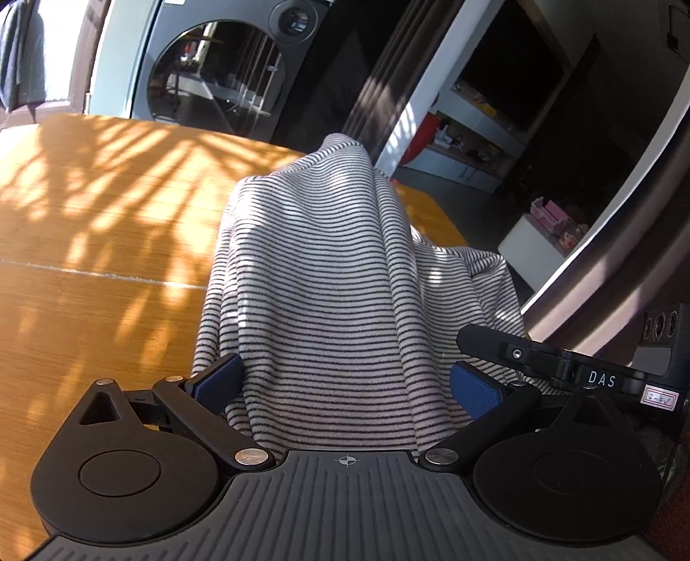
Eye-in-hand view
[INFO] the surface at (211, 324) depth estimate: 156 millimetres.
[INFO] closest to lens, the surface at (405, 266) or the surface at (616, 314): The surface at (405, 266).
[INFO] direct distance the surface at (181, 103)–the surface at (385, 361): 1172 millimetres.
